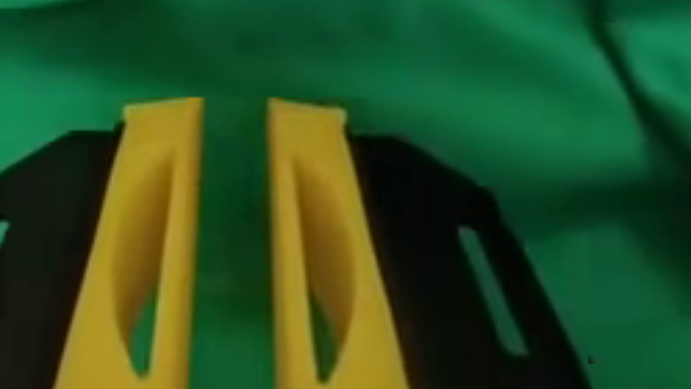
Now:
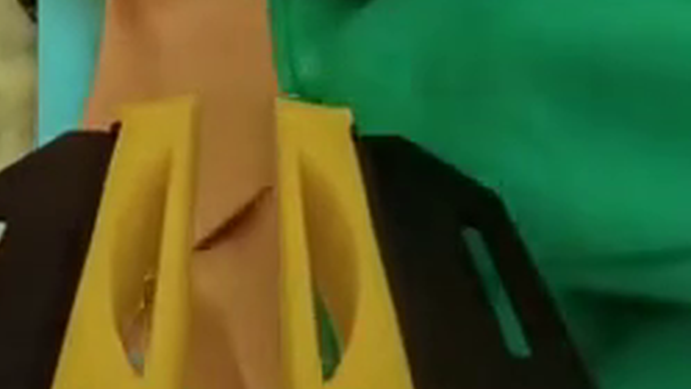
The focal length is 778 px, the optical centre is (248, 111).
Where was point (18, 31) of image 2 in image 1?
out of view
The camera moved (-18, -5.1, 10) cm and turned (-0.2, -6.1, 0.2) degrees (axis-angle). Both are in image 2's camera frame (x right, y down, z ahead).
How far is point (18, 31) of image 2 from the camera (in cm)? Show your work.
Match in image 1: out of view, so can't triangulate
Estimated depth ≈ 33.4 cm
